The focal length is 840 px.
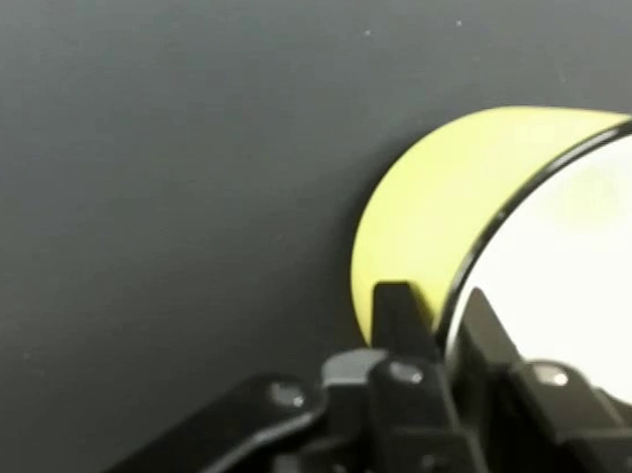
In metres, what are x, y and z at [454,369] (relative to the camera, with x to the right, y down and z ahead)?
(0.026, 0.025, 0.158)

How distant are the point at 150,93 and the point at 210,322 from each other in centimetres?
6.5

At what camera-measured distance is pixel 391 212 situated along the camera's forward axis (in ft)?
0.675

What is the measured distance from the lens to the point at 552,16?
0.234 metres

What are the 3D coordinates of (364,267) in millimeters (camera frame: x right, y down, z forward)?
(12, 8, 218)

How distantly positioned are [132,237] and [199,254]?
1.9 cm

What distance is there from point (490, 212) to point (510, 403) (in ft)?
0.114

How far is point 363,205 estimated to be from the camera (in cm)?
23.5

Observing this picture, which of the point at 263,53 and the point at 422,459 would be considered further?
the point at 263,53

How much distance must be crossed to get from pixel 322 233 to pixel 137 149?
2.19 inches

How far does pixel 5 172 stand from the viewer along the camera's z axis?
0.217 meters

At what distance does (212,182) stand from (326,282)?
43mm

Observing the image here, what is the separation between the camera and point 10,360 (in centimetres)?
22.6

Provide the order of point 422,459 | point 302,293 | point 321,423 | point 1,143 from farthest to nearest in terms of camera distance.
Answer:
point 302,293
point 1,143
point 321,423
point 422,459

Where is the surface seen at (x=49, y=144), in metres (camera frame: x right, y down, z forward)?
(-0.070, -0.024, 0.218)

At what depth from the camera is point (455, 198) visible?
169 mm

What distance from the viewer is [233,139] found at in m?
0.226

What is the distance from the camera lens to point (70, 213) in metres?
0.222

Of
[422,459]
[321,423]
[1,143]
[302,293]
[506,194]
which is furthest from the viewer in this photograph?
[302,293]

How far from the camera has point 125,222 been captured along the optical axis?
0.225 meters

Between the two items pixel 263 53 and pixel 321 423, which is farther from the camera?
pixel 263 53

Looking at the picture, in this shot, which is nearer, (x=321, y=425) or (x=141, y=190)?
(x=321, y=425)
